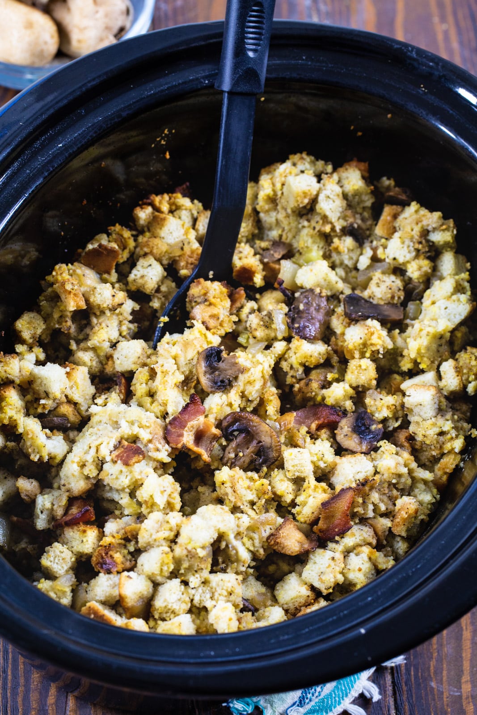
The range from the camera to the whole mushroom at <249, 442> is 49.9 centimeters.
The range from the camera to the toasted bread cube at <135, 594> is 45.0 centimeters.
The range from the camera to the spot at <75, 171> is 51.6 centimeters.
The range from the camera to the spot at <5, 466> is 49.6 centimeters.
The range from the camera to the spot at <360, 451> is 50.3 centimeters.
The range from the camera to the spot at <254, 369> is 51.1 centimeters.
